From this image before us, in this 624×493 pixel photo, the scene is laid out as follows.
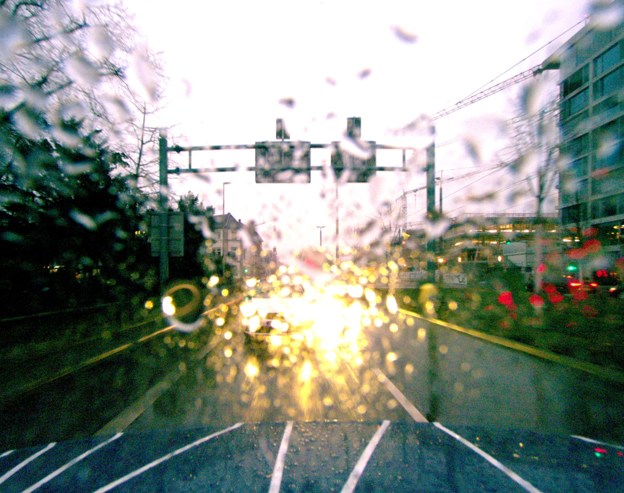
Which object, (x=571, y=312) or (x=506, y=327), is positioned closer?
(x=506, y=327)

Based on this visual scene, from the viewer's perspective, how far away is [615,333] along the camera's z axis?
7417 millimetres

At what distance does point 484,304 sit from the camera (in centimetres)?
1449

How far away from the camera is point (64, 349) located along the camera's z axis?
17.3 ft

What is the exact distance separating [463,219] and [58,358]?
279 feet

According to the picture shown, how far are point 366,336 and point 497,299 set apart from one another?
13113 millimetres

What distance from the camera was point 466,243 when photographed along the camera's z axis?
3009 inches

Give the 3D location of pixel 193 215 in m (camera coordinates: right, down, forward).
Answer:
(-8.67, -2.25, 20.46)

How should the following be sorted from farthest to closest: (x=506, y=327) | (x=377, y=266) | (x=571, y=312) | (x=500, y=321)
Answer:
(x=377, y=266), (x=571, y=312), (x=500, y=321), (x=506, y=327)

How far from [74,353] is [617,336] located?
12.4m

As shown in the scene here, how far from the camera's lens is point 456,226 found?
269 feet

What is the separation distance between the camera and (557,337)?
6.68 meters

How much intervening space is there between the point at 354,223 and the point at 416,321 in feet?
60.6

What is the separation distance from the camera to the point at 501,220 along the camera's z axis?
3055 inches

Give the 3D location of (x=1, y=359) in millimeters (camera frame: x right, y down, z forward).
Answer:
(-4969, 1787, 4030)

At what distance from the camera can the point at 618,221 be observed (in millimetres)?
38172

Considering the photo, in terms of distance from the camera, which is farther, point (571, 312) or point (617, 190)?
point (617, 190)

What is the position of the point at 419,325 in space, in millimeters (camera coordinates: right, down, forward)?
(3371, 2515, 9057)

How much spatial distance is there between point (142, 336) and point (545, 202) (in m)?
11.4

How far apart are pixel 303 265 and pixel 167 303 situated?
21.9 feet

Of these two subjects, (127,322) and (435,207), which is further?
(435,207)

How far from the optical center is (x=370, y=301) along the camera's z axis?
15.8 metres

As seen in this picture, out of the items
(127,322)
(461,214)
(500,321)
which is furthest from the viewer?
(461,214)
